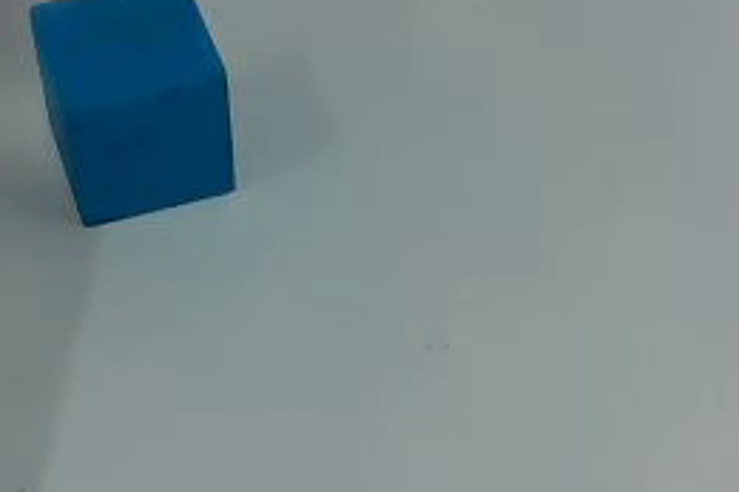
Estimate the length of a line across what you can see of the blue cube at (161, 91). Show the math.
True size ≈ 5.2 cm
Opposite edges: (49, 119), (226, 76)
Size in pixels = √((226 - 49)² + (119 - 76)²) = 182 px
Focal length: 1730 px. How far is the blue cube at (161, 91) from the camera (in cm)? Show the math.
Distance = focal length × true size / size in pixels = 1730 × 5.2 / 182 = 49.4 cm
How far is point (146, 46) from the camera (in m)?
0.502
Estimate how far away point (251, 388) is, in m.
0.482
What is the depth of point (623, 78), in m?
0.557
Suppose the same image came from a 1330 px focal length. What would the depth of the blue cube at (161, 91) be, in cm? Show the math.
Distance = focal length × true size / size in pixels = 1330 × 5.2 / 182 = 38.0 cm
